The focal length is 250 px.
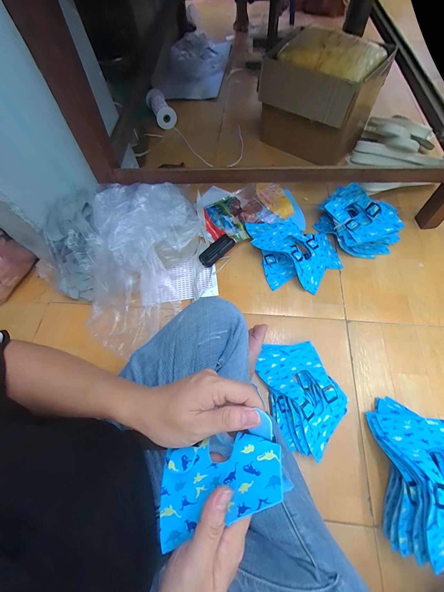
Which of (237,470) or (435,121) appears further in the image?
(435,121)

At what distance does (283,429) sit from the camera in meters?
0.51

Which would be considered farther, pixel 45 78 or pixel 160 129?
pixel 160 129

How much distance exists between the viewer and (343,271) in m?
0.70

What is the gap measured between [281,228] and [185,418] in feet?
1.98

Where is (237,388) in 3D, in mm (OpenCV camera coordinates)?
(14, 84, 229)

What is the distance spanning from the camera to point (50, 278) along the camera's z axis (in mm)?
703

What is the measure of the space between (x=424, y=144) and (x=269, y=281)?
0.79 metres

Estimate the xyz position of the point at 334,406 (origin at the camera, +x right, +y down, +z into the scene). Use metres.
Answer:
(0.234, 0.230, 0.522)

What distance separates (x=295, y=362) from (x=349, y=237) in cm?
37.7

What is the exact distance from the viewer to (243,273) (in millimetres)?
708

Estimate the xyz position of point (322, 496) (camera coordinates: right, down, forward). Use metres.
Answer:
(0.194, 0.386, 0.481)

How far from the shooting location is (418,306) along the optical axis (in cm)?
63.9

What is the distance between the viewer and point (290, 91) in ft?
2.59

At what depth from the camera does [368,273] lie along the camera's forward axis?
0.69 m

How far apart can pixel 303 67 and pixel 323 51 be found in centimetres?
5.8

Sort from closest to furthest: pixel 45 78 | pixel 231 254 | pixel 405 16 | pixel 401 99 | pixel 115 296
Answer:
pixel 45 78
pixel 115 296
pixel 231 254
pixel 401 99
pixel 405 16

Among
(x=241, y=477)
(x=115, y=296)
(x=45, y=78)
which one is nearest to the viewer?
(x=241, y=477)

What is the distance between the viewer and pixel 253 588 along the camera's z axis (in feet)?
1.02

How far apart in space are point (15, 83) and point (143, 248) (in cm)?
37.0

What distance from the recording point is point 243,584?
31.5 centimetres

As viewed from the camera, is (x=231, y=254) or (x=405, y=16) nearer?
(x=231, y=254)

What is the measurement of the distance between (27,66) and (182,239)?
1.374ft
